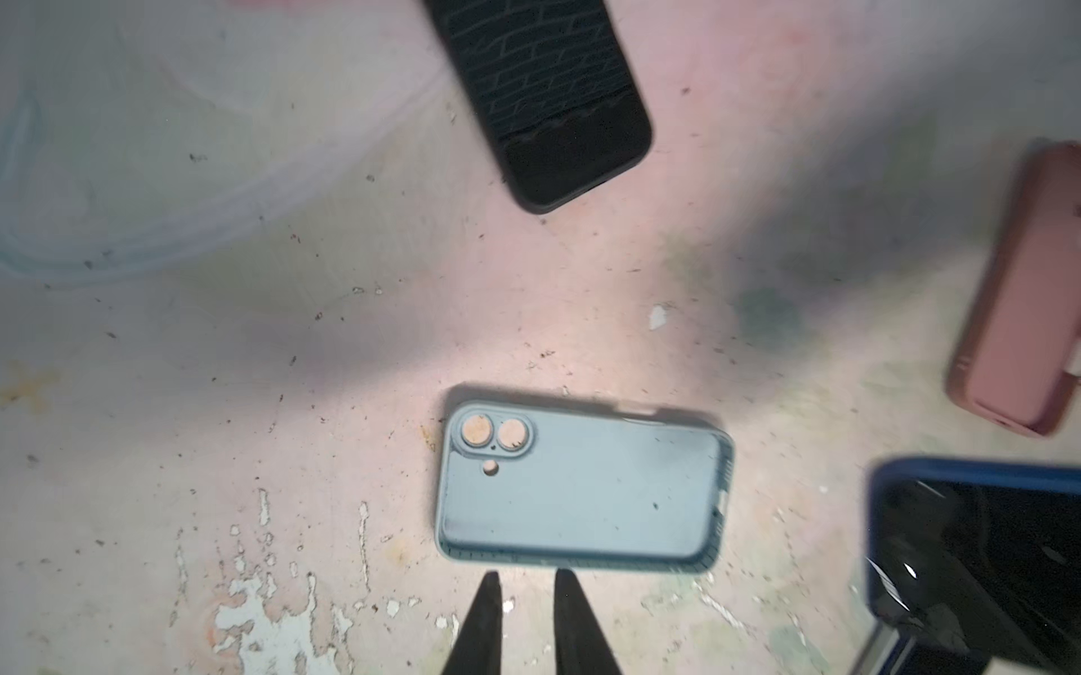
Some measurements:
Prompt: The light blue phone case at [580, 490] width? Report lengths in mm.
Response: 77 millimeters

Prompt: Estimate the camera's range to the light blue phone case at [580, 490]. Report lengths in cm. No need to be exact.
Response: 20 centimeters

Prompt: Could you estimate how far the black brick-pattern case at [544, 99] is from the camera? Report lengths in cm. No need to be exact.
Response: 17 centimeters

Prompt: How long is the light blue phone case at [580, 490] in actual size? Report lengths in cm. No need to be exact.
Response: 16 centimeters

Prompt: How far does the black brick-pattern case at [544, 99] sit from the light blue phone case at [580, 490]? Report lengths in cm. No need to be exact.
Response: 18 centimeters

